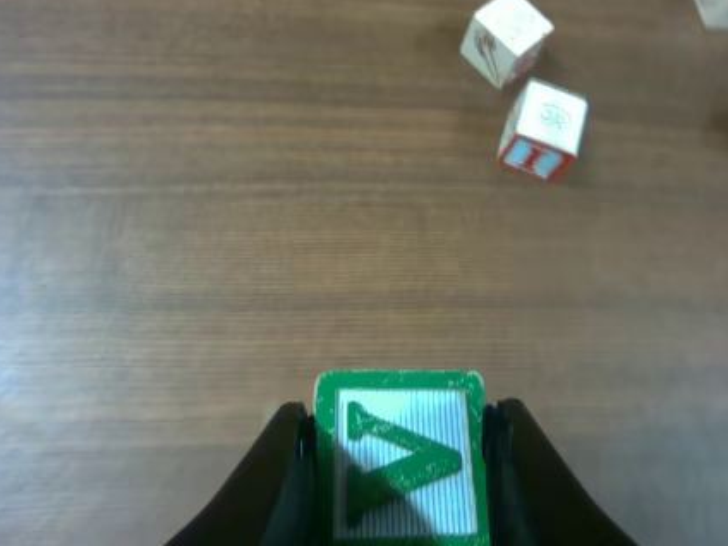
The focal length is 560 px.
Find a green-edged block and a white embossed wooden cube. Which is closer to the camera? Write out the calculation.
Green-edged block: at (400, 495), depth ≈ 8.3 cm
White embossed wooden cube: at (543, 133), depth ≈ 25.0 cm
Comparison: 8.3 < 25.0
Closer: green-edged block
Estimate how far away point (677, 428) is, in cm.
24.6
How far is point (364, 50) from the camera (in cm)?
28.6
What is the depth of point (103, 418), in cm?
21.1
